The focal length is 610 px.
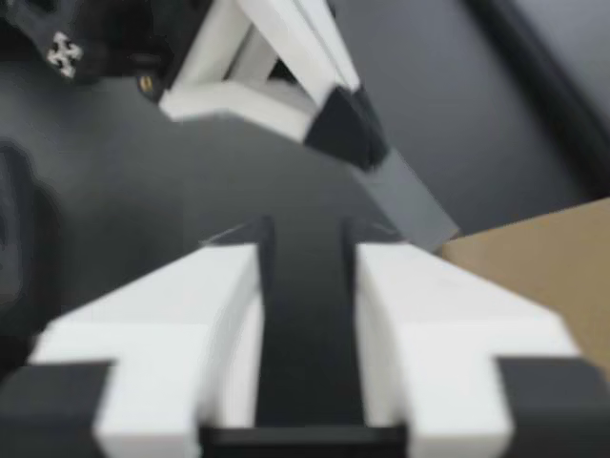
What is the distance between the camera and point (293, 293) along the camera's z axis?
0.42 meters

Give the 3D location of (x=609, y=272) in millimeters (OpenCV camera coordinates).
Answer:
(140, 16, 275)

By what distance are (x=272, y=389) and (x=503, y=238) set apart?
175 mm

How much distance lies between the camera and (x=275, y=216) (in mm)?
455

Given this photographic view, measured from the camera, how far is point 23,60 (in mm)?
543

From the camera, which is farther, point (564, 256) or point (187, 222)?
point (187, 222)

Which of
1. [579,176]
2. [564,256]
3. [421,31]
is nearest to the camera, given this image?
[564,256]

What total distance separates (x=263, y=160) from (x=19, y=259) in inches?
7.79

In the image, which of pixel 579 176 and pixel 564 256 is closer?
pixel 564 256

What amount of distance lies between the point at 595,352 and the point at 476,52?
0.31 meters

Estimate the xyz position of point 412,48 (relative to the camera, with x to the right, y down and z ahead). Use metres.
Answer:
(0.092, -0.158, 0.507)

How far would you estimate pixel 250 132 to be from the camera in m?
0.50

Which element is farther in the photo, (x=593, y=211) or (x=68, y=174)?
(x=68, y=174)

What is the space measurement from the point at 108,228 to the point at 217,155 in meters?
0.10

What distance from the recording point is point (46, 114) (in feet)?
1.66

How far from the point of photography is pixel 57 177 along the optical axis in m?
0.47

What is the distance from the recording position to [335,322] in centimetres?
40.8

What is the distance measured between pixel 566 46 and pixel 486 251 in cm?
25.8

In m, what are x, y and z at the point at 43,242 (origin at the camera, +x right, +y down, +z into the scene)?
(-0.187, 0.004, 0.438)

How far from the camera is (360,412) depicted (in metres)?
0.38

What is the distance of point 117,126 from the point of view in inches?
19.74

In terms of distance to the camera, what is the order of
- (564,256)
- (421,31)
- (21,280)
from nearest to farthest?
(564,256)
(21,280)
(421,31)

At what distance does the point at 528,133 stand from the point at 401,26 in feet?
0.48
